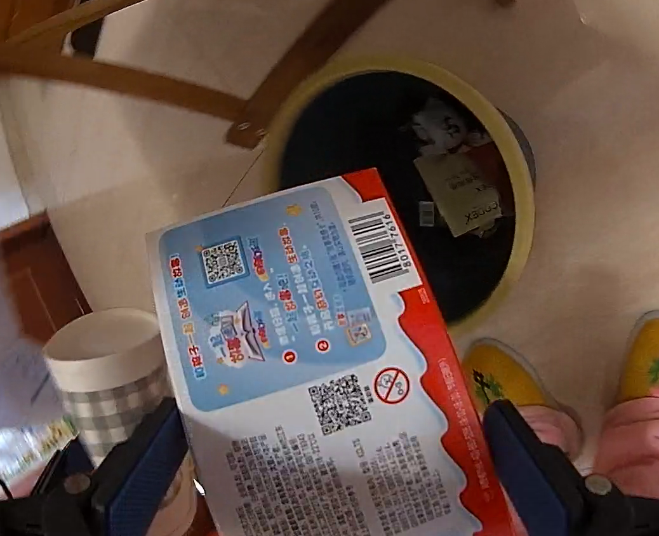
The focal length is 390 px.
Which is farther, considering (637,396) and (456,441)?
(637,396)

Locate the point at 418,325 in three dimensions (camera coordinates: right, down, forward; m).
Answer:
(0.027, 0.017, 0.115)

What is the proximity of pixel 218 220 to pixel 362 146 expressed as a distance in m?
0.339

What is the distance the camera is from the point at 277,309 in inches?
4.61

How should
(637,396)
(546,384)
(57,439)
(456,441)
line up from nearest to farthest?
(456,441) → (637,396) → (546,384) → (57,439)

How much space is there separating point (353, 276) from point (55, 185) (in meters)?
1.849

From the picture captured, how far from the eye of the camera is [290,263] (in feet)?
0.403

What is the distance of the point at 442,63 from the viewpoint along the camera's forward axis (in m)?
0.432

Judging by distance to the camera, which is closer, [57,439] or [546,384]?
[546,384]

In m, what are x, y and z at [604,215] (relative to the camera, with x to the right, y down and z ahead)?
(0.324, -0.068, 0.375)

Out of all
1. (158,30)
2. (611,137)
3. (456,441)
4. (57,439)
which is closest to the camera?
(456,441)

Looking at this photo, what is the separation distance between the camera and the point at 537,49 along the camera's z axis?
0.355m

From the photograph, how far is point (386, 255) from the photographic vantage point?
0.124 metres

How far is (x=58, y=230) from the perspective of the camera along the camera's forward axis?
1.576 metres

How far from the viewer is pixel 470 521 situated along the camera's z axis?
0.300ft

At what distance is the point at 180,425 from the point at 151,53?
952 millimetres

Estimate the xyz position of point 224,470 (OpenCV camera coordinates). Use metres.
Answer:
(-0.031, 0.058, 0.098)

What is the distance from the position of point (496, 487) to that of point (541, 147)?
41.9 cm

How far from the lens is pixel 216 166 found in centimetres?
73.4

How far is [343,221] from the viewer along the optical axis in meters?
0.129

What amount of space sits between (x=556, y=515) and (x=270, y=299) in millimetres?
99

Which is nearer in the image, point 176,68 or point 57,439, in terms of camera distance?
point 176,68

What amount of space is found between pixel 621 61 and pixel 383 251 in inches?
16.72
